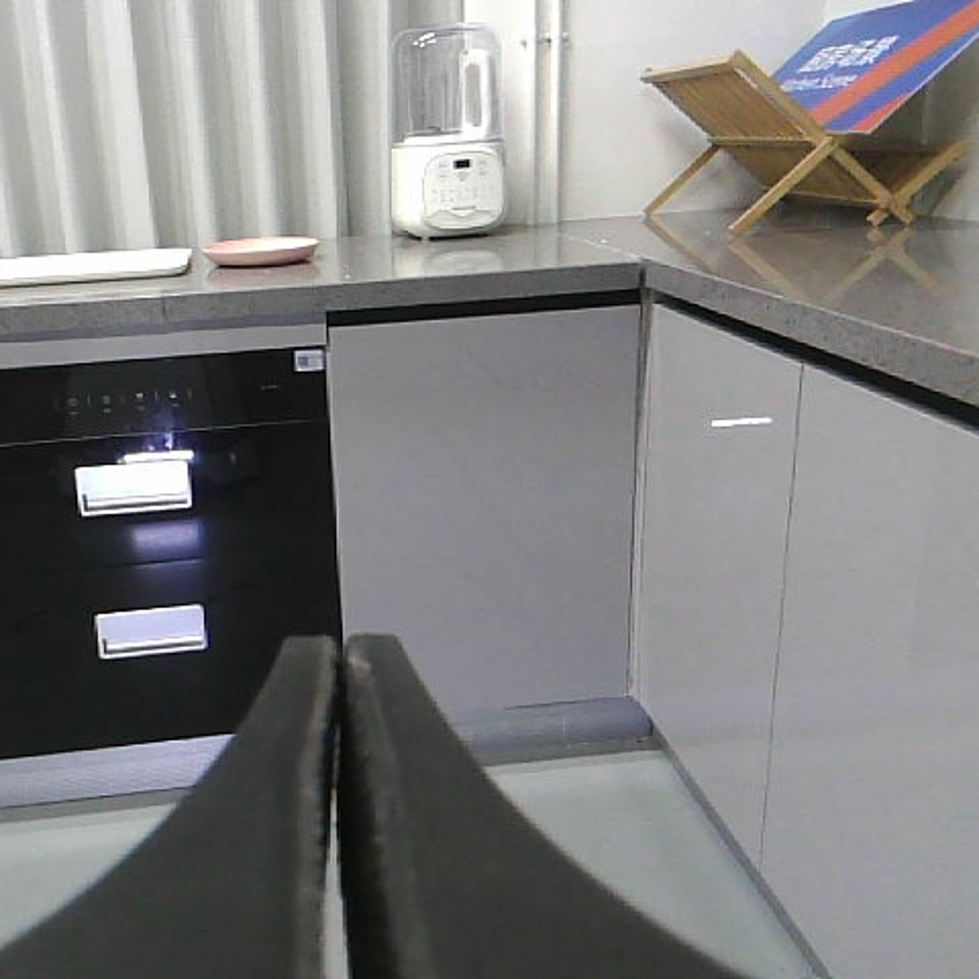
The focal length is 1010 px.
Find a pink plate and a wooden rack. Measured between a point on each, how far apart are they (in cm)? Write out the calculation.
Pink plate: at (241, 249), depth: about 164.0 cm
Wooden rack: at (731, 96), depth: about 169.5 cm
Gap across the image: about 85.1 cm
Depth gap = 169.5 - 164.0 = 5.5 cm
Distance = sqrt(gap across the image^2 + depth gap^2) = sqrt(85.1^2 + 5.5^2) = 85.3 cm
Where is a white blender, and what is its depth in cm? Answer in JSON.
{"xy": [449, 153], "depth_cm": 180.1}
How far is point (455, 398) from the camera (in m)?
1.503
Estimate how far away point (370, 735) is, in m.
0.093
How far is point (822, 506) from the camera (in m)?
1.037
